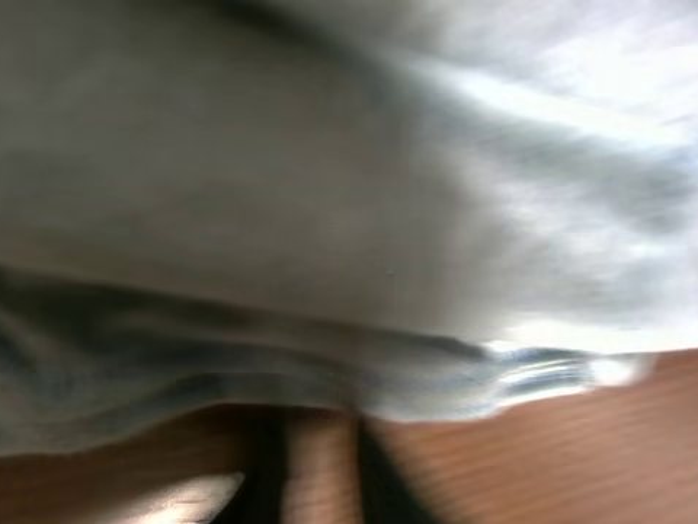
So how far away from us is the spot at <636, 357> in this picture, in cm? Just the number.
14.7

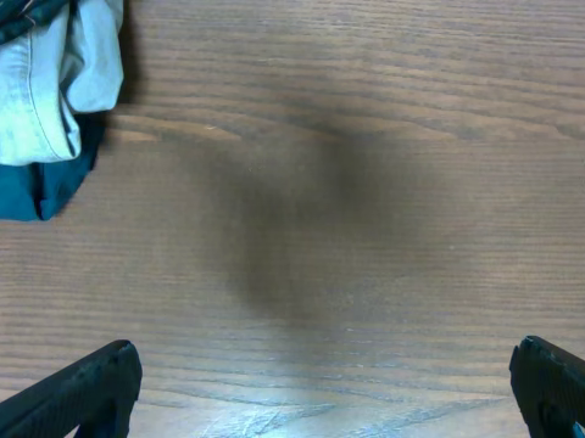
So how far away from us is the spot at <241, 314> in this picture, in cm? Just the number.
26.0

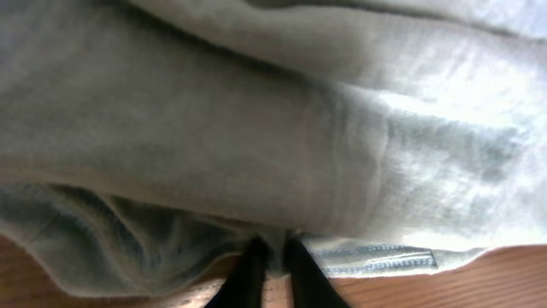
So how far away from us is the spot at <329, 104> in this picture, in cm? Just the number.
9.2

